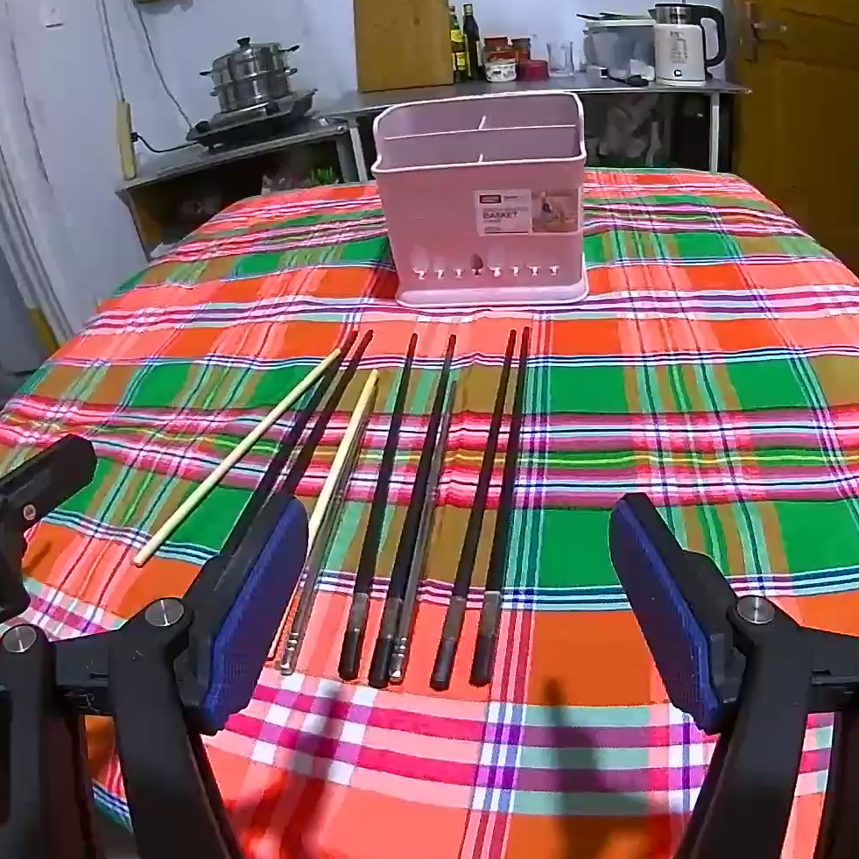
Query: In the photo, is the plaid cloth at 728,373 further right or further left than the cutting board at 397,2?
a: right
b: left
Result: a
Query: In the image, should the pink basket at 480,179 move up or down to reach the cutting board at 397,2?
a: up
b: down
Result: a
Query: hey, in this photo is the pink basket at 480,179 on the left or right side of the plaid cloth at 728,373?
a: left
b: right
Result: a
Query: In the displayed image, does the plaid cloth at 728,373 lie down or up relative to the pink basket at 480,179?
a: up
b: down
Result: b
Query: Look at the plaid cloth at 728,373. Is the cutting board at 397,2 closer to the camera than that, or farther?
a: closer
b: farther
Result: b
